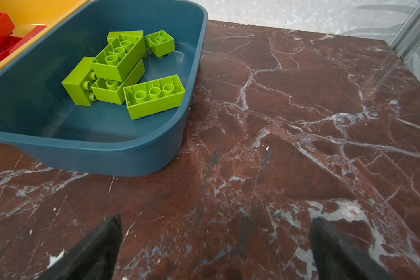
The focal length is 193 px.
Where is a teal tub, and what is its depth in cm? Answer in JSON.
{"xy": [88, 147], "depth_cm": 12.1}
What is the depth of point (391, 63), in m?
0.33
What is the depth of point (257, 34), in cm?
36.7
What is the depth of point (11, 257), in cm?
13.8
